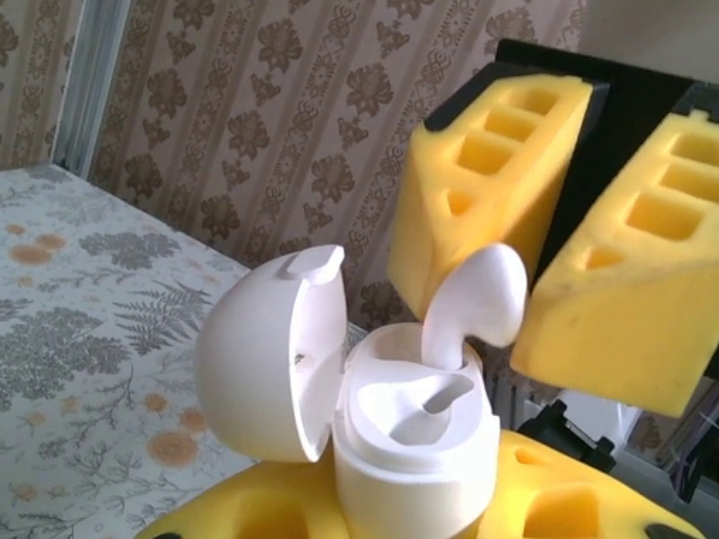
**Estimate the true distance between the charging case at (411,483) and point (477,187). Measure in cm. Don't use digits.**
five centimetres

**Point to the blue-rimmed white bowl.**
blue-rimmed white bowl not visible

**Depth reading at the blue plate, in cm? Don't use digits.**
not visible

**is there a white earbud here
(Y/N)**
Y

